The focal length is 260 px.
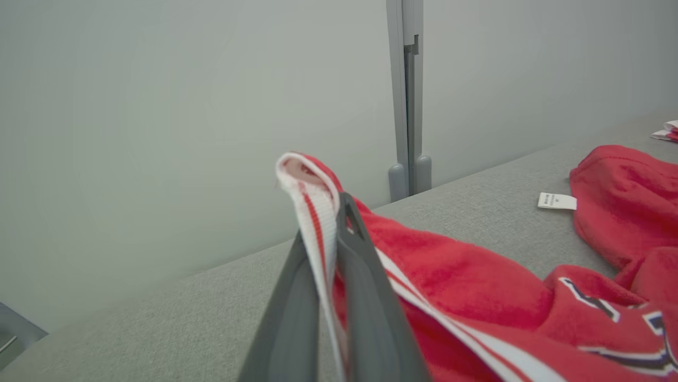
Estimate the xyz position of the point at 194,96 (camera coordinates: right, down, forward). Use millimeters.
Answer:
(-246, -150, 438)

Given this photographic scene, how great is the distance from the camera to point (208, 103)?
17.70 inches

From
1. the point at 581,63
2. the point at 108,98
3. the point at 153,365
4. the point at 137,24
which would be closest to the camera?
the point at 153,365

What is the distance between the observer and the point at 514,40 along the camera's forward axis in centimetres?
53.1

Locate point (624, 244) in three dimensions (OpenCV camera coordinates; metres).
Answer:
(0.228, 0.049, 0.193)

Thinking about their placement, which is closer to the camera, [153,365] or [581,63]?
[153,365]

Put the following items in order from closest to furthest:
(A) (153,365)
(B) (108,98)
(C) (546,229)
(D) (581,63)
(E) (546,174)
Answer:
(A) (153,365)
(C) (546,229)
(E) (546,174)
(B) (108,98)
(D) (581,63)

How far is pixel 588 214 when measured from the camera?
0.230 meters

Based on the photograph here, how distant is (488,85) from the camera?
573 millimetres

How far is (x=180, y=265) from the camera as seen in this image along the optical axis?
613 mm

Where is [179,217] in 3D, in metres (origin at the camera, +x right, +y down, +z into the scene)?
(-0.340, 0.073, 0.549)

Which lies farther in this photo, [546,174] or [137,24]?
[137,24]

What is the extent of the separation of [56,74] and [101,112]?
0.254ft

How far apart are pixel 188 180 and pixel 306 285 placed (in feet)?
1.742

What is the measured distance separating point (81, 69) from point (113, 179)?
195mm

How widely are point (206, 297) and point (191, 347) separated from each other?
55mm

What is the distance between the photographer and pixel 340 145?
55.6cm

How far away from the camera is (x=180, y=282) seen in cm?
30.1

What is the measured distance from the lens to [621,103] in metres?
0.709

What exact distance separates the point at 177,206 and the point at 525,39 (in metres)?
0.819

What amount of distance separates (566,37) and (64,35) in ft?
3.104

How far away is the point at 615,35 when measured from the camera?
0.582 m

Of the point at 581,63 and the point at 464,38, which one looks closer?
the point at 464,38
